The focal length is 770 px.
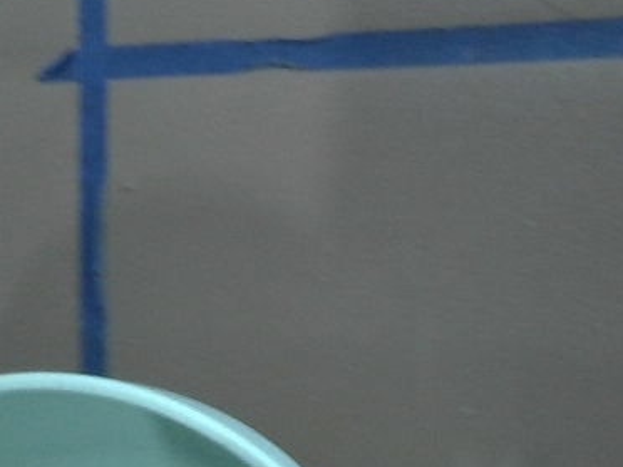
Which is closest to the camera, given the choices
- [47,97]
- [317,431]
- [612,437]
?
[612,437]

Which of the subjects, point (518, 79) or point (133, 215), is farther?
point (133, 215)

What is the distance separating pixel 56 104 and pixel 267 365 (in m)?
0.104

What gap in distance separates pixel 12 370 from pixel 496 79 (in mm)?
173

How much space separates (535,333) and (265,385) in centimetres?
7.8

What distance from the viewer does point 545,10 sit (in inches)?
8.10

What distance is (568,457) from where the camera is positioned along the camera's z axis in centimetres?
20.1

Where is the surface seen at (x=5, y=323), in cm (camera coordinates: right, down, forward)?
(-9.8, 2.9, 25.0)

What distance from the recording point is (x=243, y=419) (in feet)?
0.745

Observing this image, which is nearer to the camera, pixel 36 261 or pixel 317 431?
pixel 317 431

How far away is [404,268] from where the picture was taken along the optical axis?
21.5 cm

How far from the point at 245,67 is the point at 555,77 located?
87mm

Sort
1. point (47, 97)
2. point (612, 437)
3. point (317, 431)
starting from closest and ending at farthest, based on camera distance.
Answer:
point (612, 437) < point (317, 431) < point (47, 97)

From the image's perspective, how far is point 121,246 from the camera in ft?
0.784

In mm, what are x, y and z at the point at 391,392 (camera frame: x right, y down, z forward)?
(22, 45, 215)

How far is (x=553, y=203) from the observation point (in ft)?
0.670

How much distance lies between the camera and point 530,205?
0.206 meters

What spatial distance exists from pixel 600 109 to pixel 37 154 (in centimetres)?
16.7

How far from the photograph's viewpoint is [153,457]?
18.7 centimetres

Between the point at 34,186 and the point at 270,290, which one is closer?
the point at 270,290

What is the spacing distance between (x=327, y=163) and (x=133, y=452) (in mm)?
94

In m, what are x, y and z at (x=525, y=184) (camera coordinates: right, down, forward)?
(0.057, -0.013, 0.206)

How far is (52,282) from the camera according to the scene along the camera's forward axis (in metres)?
0.246
